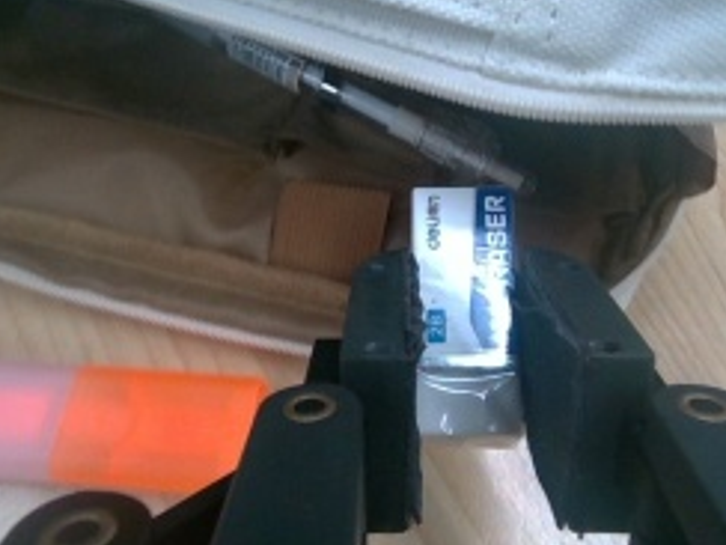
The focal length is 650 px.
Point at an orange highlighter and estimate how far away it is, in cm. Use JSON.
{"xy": [111, 427], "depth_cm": 12.9}
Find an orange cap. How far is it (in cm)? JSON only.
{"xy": [153, 424], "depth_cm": 12.9}
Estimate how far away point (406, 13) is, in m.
0.09
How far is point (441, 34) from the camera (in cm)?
9.2
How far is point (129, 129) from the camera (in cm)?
16.8
